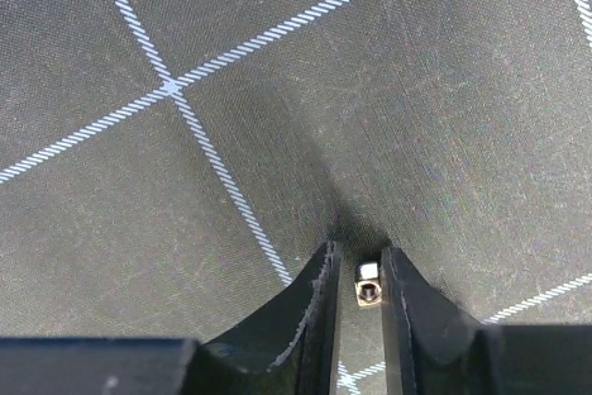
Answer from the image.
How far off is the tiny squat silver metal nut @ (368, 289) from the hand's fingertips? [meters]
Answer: 0.013 meters
